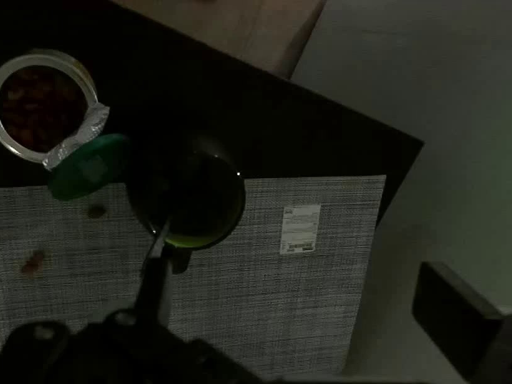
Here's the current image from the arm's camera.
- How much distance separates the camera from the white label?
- 53.7 cm
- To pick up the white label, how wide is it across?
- 4.7 cm
